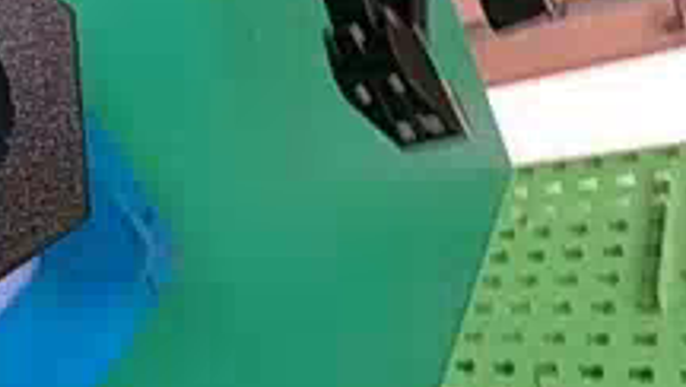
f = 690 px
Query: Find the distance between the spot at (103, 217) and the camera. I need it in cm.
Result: Somewhere near 34.9 centimetres.
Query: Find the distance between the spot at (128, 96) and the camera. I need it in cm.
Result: Somewhere near 47.9 centimetres.
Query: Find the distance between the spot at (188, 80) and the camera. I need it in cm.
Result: Somewhere near 53.4 centimetres.
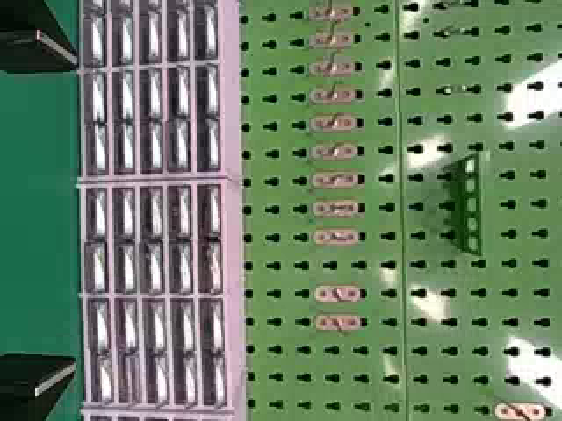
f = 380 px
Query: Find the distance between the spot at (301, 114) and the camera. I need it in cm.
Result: Somewhere near 67.7 centimetres.
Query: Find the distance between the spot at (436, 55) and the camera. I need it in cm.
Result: Somewhere near 66.6 centimetres.
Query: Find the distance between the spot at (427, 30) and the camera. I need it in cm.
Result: Somewhere near 66.7 centimetres.
